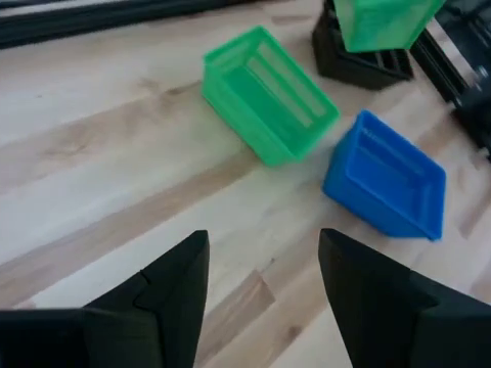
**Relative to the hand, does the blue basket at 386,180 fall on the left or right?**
right

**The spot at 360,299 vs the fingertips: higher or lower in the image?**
lower

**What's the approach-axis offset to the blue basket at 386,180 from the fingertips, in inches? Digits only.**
13.9

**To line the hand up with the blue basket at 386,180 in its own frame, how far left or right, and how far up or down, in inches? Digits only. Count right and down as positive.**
(8.2, 3.8)

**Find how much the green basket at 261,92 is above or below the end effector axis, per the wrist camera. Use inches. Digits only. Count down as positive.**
-0.9

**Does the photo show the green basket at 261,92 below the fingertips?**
no

